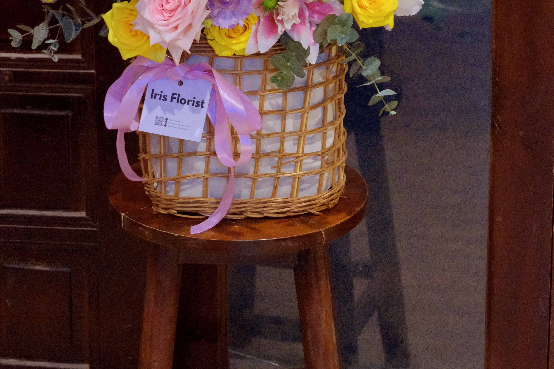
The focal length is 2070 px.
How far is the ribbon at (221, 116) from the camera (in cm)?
250.4
